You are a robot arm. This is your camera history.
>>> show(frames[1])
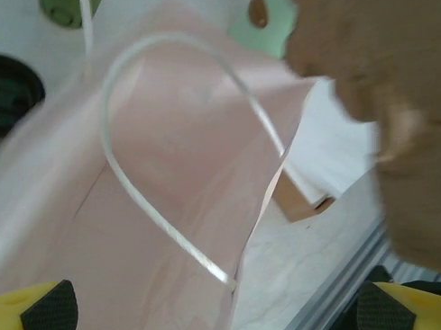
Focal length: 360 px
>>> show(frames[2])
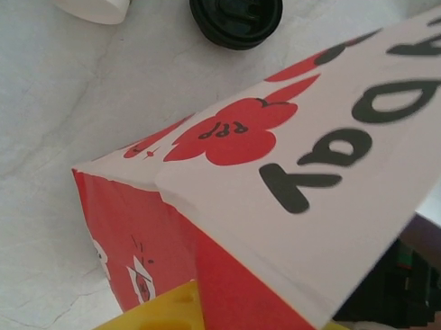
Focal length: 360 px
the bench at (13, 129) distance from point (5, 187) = 2 inches
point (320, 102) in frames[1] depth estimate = 23 inches
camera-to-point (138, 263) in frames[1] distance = 15 inches
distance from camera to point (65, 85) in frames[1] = 17 inches
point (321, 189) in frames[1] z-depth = 20 inches
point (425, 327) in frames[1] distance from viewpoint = 3 inches
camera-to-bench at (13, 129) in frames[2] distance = 11 inches
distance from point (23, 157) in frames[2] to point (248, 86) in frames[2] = 9 inches
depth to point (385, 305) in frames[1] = 3 inches
